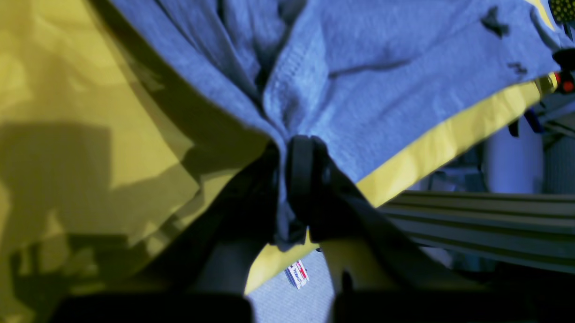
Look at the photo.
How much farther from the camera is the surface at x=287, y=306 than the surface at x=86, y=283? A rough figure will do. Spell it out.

thirty-seven inches

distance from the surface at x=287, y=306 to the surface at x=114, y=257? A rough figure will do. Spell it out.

forty-three inches

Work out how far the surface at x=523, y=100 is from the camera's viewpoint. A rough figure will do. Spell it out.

seventeen inches

